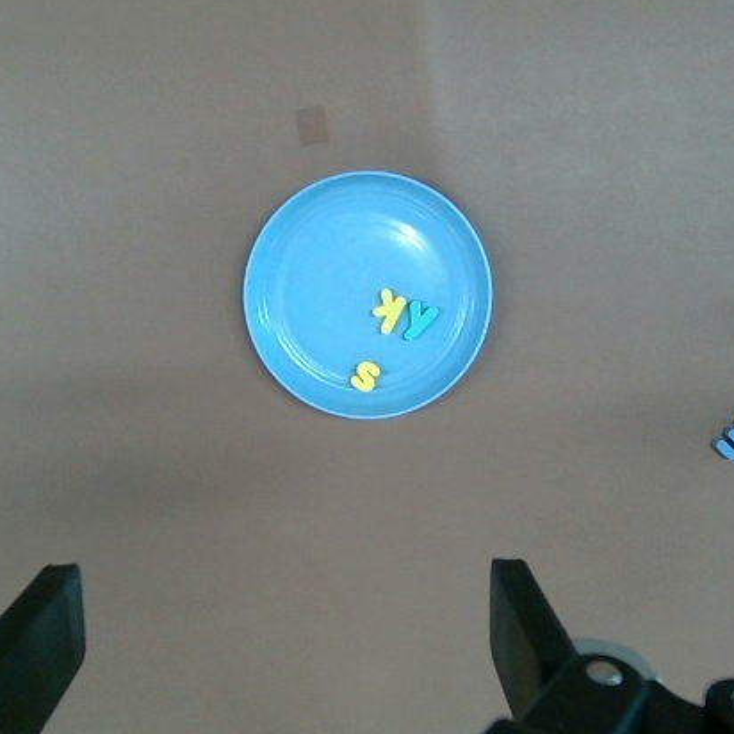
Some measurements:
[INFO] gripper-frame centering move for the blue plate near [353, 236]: Right 1 inch, up 4 inches.
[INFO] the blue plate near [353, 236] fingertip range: 16 inches.
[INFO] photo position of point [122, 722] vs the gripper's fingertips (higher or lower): Lower.
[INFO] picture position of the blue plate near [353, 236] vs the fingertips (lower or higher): Higher.
